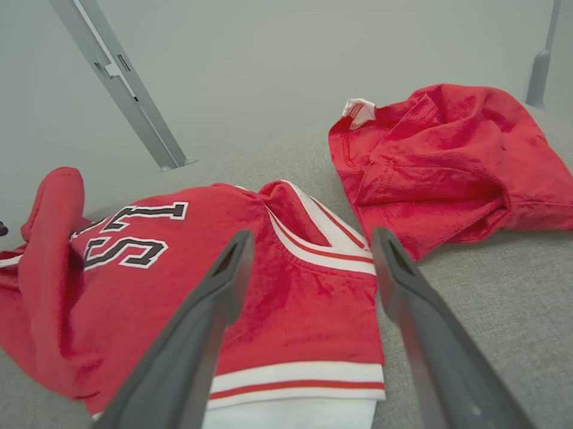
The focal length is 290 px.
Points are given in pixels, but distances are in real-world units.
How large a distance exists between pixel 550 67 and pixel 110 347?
1.058m

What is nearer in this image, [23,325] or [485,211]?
[485,211]

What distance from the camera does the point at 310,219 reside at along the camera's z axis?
0.220 m

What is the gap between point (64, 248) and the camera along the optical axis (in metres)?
0.239

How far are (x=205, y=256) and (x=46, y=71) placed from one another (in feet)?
2.343

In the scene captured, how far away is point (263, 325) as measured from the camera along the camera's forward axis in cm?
18.4

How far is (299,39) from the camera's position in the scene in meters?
0.633

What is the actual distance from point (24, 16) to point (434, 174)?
2.640ft

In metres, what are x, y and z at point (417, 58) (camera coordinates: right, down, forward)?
(0.311, -0.370, 0.675)

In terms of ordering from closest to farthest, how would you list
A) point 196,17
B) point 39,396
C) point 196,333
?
1. point 196,333
2. point 39,396
3. point 196,17

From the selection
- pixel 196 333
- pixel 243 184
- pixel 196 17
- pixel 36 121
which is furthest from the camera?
pixel 36 121

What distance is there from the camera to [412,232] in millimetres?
183

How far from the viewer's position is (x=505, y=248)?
0.183m

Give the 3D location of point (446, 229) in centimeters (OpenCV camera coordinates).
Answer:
(9.9, 0.9, 17.8)

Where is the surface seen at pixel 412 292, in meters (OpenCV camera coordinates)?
(0.034, 0.021, 0.077)

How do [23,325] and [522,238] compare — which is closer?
[522,238]

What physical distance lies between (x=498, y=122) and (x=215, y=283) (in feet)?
0.830

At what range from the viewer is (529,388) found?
5.21 inches

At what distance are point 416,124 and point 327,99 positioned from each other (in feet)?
1.756

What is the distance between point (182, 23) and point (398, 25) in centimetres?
46.1

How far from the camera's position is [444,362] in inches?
2.38

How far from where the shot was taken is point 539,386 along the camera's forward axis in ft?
0.430

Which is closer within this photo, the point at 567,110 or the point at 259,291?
the point at 259,291
